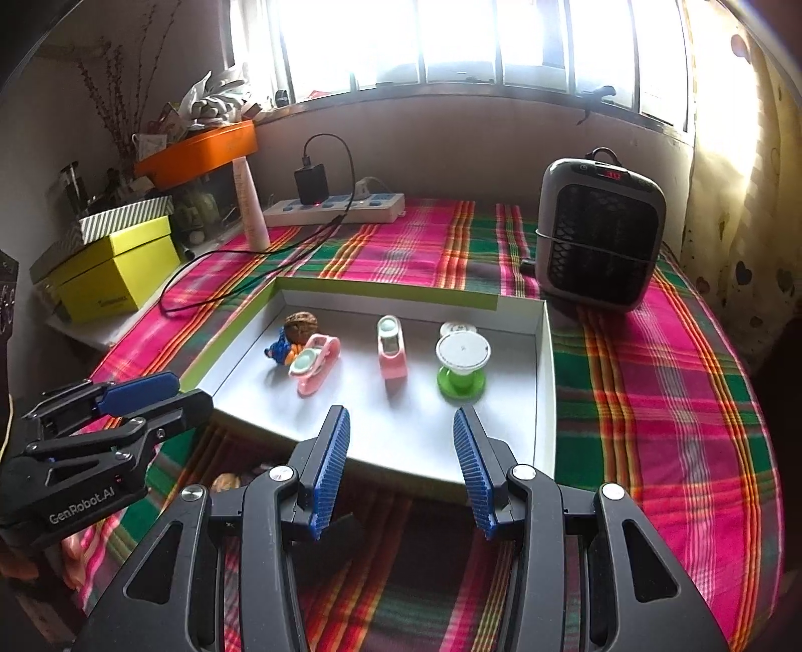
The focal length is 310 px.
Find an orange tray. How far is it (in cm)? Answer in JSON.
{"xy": [188, 159], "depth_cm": 39.3}
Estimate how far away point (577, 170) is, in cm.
19.1
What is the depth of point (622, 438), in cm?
15.7
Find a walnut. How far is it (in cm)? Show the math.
Pixel: (302, 324)
Edges: (284, 328), (317, 328)
Size in the image = 317 - 284 = 33 px
Physical size ~ 2.7 cm
Distance from the camera = focal length * physical size / size in the image = 310 * 2.7 / 33 = 25.4 cm
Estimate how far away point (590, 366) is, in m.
0.21
